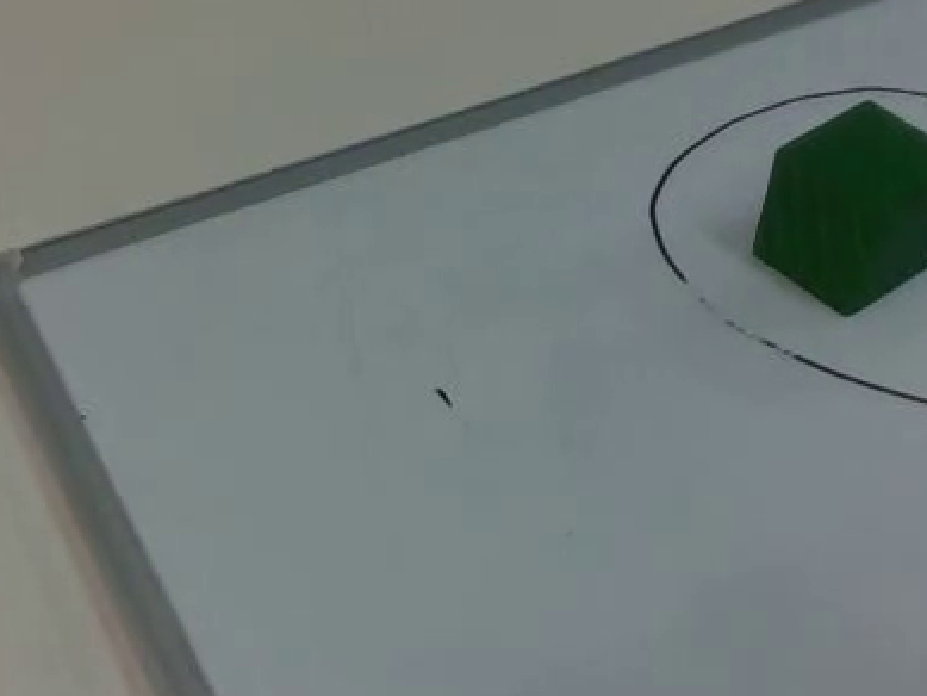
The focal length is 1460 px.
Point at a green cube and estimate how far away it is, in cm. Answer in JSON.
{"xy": [861, 203], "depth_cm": 52.1}
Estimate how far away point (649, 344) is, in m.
0.544
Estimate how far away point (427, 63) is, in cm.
66.9
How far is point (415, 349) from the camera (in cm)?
54.4
